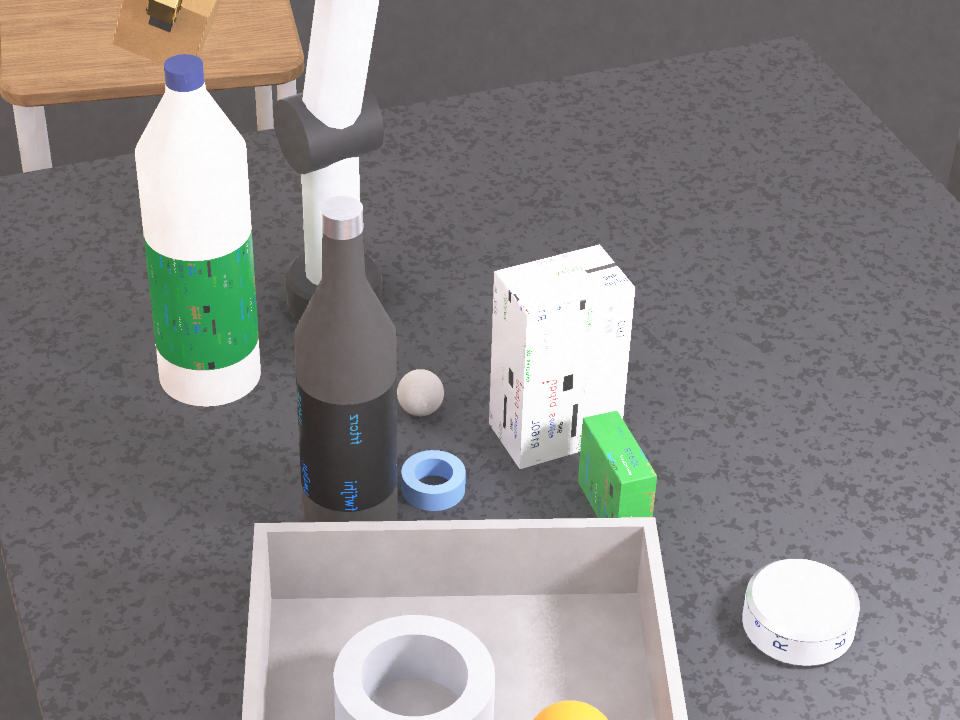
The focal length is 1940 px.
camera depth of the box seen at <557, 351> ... 5.0 feet.
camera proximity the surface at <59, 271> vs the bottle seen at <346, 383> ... The bottle seen at <346, 383>.
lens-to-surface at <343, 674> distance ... 4.5 feet.
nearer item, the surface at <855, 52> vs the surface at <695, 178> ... The surface at <695, 178>.
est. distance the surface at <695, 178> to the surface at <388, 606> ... 2.2 feet.
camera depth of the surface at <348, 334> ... 4.6 feet.
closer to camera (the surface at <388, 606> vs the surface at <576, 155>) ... The surface at <388, 606>.
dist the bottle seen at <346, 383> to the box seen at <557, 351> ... 0.7 feet.
